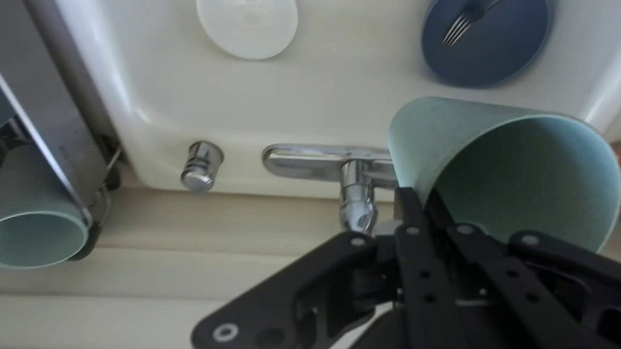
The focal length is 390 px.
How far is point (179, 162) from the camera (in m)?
0.590
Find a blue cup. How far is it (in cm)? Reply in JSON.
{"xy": [514, 175], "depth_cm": 21.8}
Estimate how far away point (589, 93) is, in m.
0.579
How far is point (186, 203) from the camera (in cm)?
71.7
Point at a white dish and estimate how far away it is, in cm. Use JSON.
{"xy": [246, 16], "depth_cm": 57.0}
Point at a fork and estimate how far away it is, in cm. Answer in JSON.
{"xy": [465, 23], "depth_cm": 59.9}
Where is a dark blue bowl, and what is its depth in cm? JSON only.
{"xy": [494, 51], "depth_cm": 63.3}
